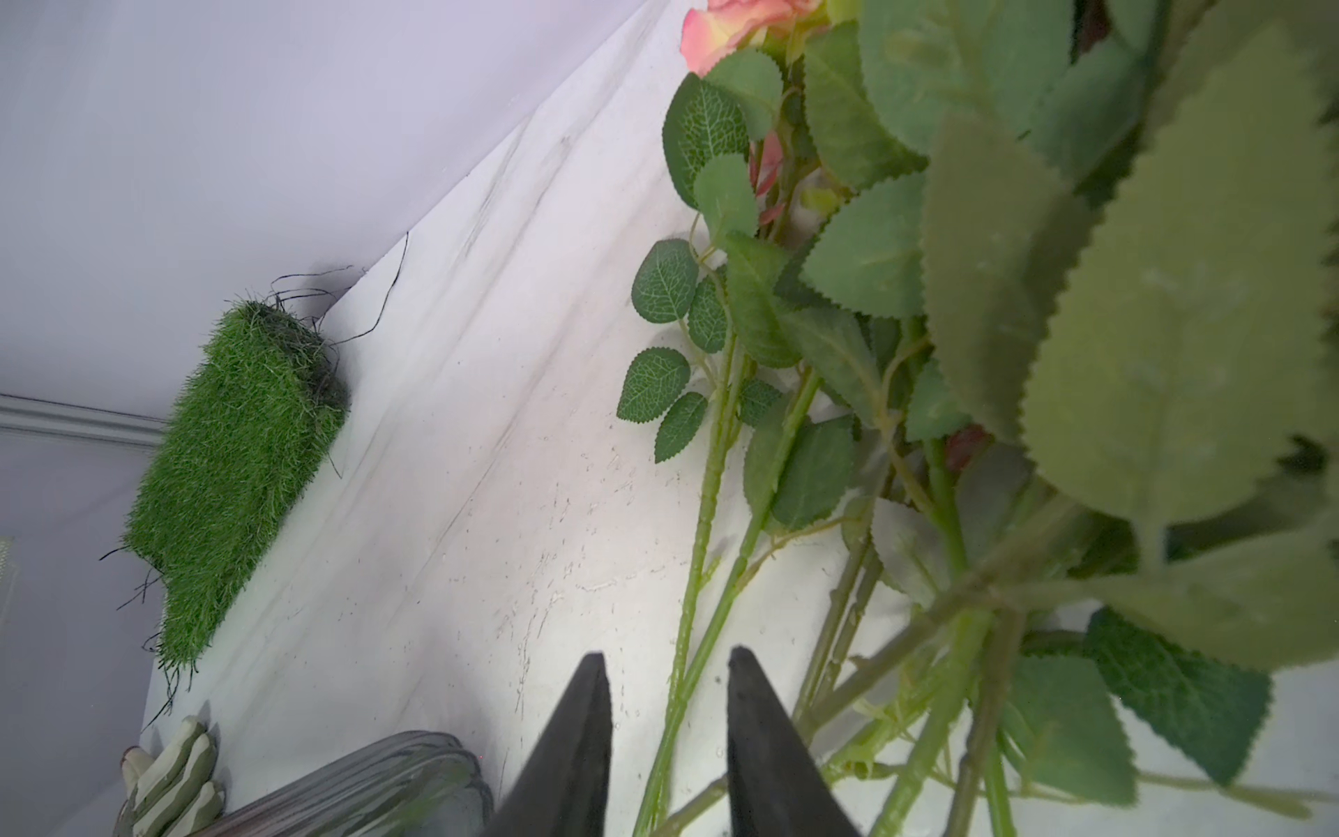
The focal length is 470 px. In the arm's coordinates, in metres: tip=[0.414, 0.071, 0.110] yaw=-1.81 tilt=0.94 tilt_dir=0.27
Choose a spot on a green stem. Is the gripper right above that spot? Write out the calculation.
Green stem: pixel (657, 782)
Where the gripper would land: (808, 635)
Offset right in the picture ≈ -0.063 m
Offset up in the picture ≈ -0.053 m
Picture right, in the arm's axes = (cos(yaw), sin(yaw)) = (cos(-1.81), sin(-1.81)) = (-0.237, -0.972)
Picture up, in the arm's axes = (-sin(yaw), cos(yaw)) = (0.972, -0.237)
Move = offset right · picture right + offset up · picture up = -0.063 · (-0.237, -0.972) + (-0.053) · (0.972, -0.237) = (-0.037, 0.074) m
Target = tip + move = (0.414, 0.071) + (-0.037, 0.074) = (0.377, 0.145) m
Distance to move = √((-0.037)² + 0.074²) = 0.083 m
Lined up (within 0.02 m)? 0.083 ≥ 0.02, so no
